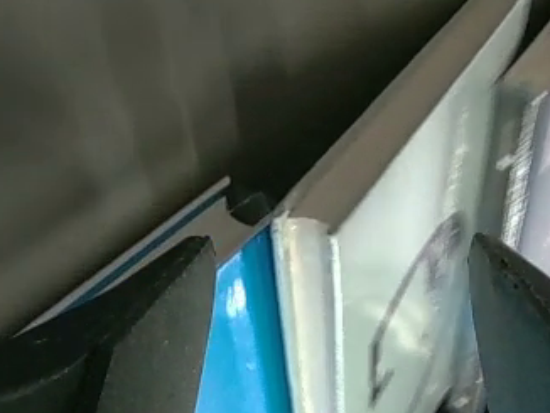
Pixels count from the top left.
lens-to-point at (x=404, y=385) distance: 0.265 m
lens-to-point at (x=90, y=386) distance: 0.083 m
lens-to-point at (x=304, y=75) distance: 0.191 m
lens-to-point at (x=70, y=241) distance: 0.158 m
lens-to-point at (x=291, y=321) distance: 0.182 m
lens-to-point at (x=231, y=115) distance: 0.177 m
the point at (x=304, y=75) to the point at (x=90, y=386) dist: 0.127 m
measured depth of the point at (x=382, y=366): 0.229 m
